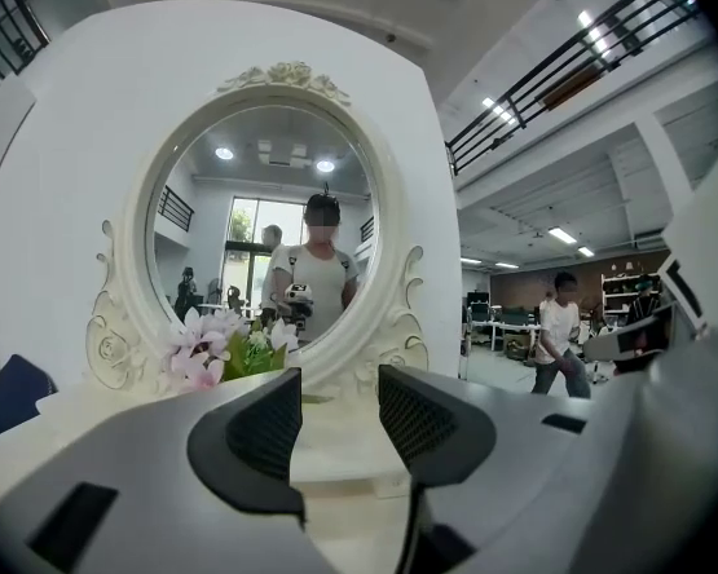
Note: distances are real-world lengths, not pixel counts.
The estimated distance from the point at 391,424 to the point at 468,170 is 319.8 cm.
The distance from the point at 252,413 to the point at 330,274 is 29.9 cm.
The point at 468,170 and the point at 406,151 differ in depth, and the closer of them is the point at 406,151.
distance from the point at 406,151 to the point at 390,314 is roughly 41.1 cm
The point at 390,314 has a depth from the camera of 34.2 cm.
